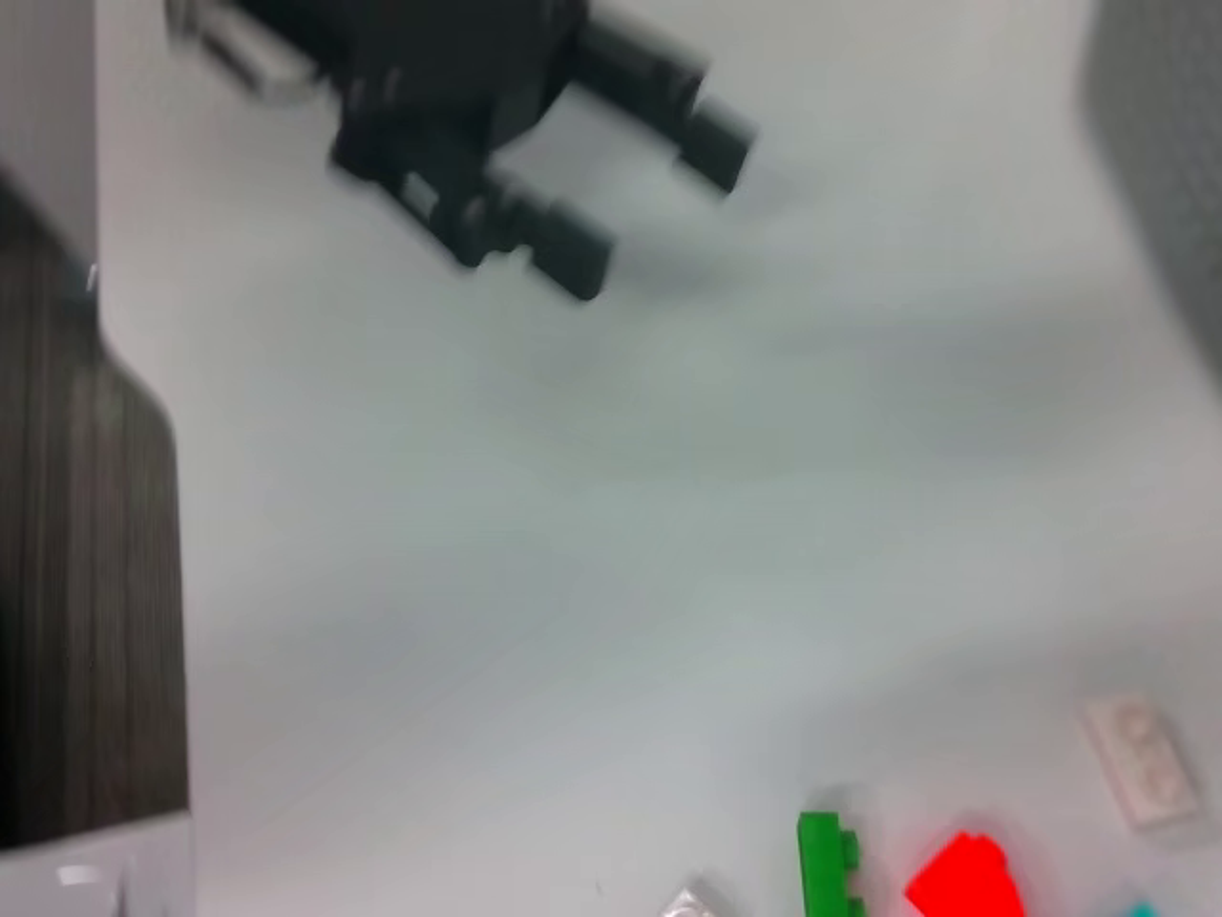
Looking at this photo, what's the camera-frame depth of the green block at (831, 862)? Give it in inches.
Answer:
11.2 inches
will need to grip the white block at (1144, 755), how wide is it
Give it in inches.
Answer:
0.8 inches
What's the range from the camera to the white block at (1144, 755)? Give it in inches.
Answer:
11.8 inches
